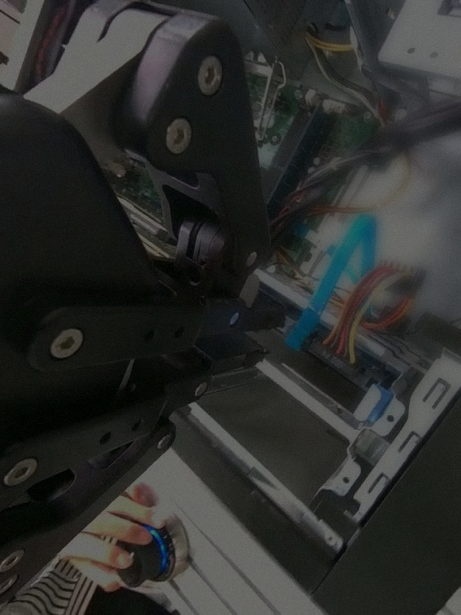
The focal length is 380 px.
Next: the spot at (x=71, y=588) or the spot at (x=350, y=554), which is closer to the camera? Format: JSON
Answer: {"result": "spot at (x=350, y=554)"}
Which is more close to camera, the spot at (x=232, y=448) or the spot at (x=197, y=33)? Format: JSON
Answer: {"result": "spot at (x=197, y=33)"}
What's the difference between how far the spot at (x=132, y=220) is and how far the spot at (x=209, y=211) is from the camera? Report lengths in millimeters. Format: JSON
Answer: {"result_mm": 248}
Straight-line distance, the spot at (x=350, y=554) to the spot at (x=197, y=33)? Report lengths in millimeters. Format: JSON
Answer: {"result_mm": 183}
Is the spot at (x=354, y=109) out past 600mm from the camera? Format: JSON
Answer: {"result": false}
